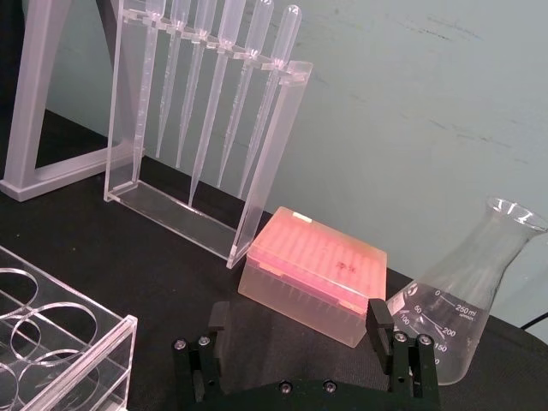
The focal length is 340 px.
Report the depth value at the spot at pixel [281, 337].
Roughly 27 centimeters.
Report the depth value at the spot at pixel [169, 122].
Roughly 76 centimeters.
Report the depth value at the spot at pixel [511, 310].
Roughly 70 centimeters.
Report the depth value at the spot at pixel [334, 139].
Roughly 66 centimeters.
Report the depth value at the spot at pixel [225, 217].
Roughly 40 centimeters.
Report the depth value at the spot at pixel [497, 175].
Roughly 59 centimeters.
